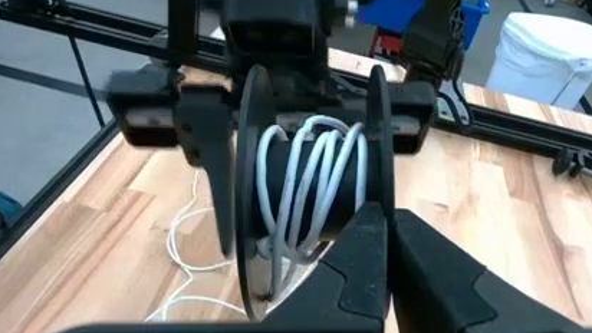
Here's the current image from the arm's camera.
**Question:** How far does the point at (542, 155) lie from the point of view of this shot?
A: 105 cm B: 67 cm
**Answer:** B

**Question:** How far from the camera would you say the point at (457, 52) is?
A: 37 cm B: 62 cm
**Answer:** B

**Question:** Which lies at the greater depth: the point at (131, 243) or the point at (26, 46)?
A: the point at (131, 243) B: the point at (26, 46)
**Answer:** B

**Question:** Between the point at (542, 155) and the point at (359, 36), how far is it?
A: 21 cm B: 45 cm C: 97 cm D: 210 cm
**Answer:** D

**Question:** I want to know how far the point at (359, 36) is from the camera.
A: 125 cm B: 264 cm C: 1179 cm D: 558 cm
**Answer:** B

